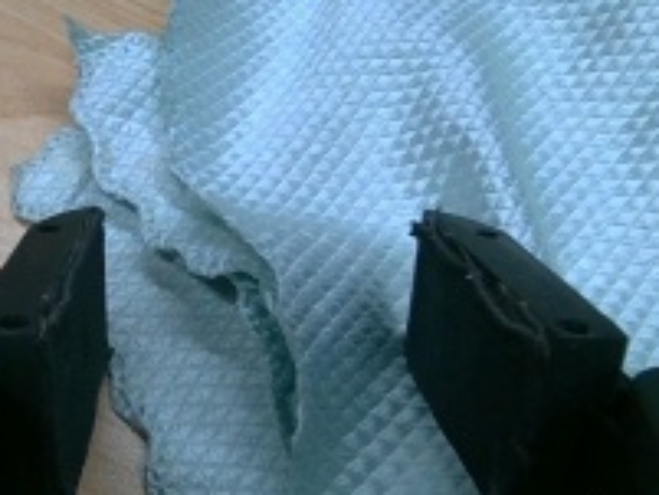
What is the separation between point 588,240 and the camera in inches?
4.65

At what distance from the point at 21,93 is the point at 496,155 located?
8.8cm

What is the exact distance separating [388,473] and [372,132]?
0.06 m

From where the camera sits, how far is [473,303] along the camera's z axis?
8.1cm

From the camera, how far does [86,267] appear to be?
8.0cm

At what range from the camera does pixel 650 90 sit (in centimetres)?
13.5

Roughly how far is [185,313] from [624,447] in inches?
2.45

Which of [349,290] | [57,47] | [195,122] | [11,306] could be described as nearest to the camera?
[11,306]

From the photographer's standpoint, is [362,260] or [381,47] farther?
[381,47]

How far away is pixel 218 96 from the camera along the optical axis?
4.89 inches

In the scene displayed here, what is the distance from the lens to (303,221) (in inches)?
4.12

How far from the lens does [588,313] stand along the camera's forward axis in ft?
0.25

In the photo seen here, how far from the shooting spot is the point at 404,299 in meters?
0.10

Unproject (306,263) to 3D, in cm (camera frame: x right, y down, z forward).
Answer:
(-0.3, 0.2, 9.9)

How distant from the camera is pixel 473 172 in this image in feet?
0.36

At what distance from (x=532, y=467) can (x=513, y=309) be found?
0.61 inches

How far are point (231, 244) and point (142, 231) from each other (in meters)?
0.02

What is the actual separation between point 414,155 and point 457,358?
0.04 metres

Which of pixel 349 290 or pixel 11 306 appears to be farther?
pixel 349 290

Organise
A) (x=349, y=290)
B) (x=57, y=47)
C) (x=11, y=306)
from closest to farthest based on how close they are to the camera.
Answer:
(x=11, y=306), (x=349, y=290), (x=57, y=47)

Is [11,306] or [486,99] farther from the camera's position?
[486,99]

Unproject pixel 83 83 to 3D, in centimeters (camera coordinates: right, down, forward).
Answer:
(-4.3, -2.9, 12.0)

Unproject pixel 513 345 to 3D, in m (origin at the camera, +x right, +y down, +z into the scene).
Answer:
(0.018, 0.010, 0.075)
